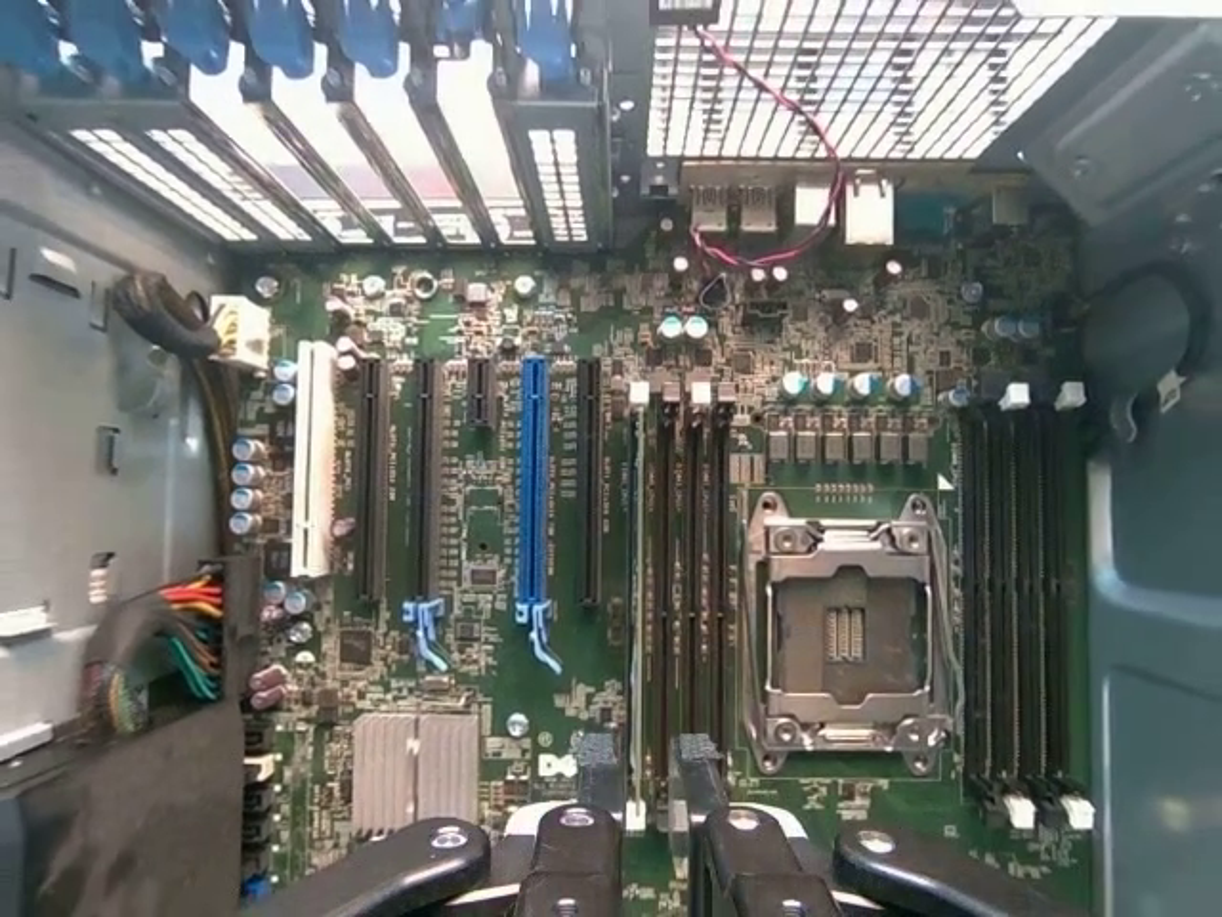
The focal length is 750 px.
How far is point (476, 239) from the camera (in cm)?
27.8
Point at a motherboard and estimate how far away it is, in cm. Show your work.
Position in the image: (638, 497)
Endpoints: (267, 571), (1084, 555)
Size in pixels = √((1084 − 267)² + (571 − 555)²) = 817 px
Physical size ≈ 30.7 cm
Depth = focal length × physical size ÷ size in pixels = 750 × 30.7 ÷ 817 = 28.2 cm
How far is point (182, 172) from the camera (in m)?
0.222
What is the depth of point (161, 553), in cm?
25.4
